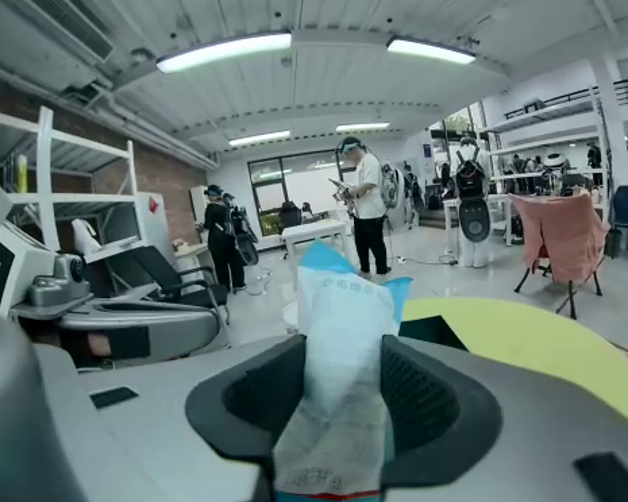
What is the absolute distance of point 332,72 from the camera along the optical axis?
2.438m

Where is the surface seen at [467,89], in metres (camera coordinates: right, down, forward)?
(3.029, -3.298, 2.724)

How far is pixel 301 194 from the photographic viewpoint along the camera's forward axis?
5.437 meters

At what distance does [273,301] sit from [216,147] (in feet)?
14.257

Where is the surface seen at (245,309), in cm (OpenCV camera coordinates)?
(-85.6, 72.4, 248.7)

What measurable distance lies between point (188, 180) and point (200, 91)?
2.378m

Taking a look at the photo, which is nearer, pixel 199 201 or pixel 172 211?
pixel 172 211

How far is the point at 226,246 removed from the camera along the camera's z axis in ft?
9.940

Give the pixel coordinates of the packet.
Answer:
(339,340)

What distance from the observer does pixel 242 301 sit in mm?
2759

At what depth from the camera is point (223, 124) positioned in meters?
3.447

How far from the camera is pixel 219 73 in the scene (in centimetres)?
208.7

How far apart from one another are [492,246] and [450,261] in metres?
0.833

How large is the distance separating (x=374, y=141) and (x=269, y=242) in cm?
405.6

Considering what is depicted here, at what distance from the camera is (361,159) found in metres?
1.950

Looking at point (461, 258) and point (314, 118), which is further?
point (314, 118)

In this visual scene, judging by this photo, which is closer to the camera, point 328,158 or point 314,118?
point 314,118

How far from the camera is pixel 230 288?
3270mm
